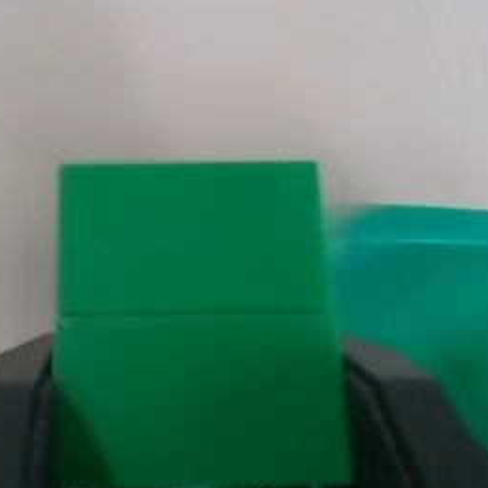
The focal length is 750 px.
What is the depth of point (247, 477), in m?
0.076
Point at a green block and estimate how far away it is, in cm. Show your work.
Position in the image: (157, 238)
Opposite edges: (58, 240), (322, 237)
Apparent size = √((322 - 58)² + (240 - 237)²) = 264 px
Actual size ≈ 3.0 cm
Distance = focal length · actual size / apparent size = 750 · 3.0 / 264 = 8.5 cm
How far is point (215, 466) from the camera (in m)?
0.077
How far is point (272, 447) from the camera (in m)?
0.077
